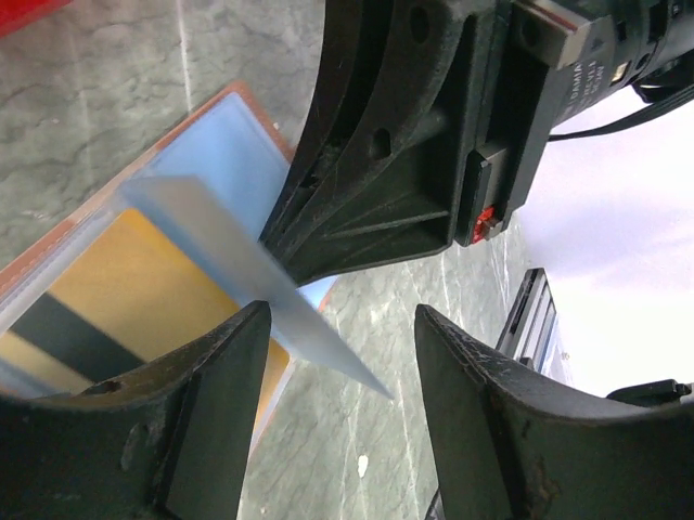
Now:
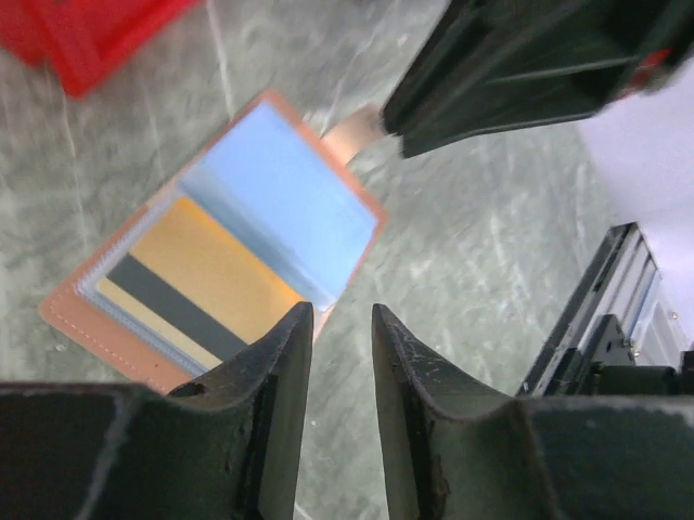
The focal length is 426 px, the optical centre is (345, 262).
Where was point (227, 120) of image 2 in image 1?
[184, 116]
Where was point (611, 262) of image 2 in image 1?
[523, 305]
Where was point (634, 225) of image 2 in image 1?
[541, 270]
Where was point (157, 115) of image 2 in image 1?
[91, 93]
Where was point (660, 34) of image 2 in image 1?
moved
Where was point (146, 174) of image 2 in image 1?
[68, 175]
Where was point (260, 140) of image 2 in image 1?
[226, 147]
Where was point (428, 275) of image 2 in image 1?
[386, 320]
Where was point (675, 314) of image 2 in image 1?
[567, 355]
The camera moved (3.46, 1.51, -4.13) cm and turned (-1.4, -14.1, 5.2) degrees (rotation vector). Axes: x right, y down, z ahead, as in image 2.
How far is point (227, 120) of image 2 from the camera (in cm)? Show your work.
In image 1: (184, 116)
Lens distortion: small
Corrected for the turn = (184, 116) rotated by (1.4, 14.1, -5.2) degrees = (283, 124)
Shift in x = 283 - 227 = 56 px
Pixels from centre = 283 - 345 = -62 px
Depth = (focal length * move right - pixels from centre * move ahead) / shift = (426 * 3.46 - (-62) * (-4.13)) / 56 = (1473.96 - 256.06) / 56 = 1217.9 / 56 = 21.7 cm
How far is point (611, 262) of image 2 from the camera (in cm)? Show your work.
In image 1: (523, 305)
Lens distortion: small
Corrected for the turn = (523, 305) rotated by (1.4, 14.1, -5.2) degrees = (666, 276)
Shift in x = 666 - 611 = 55 px
Pixels from centre = 666 - 345 = 321 px
Depth = (focal length * move right - pixels from centre * move ahead) / shift = (426 * 3.46 - 321 * (-4.13)) / 55 = (1473.96 - (-1325.73)) / 55 = 2799.69 / 55 = 50.9 cm
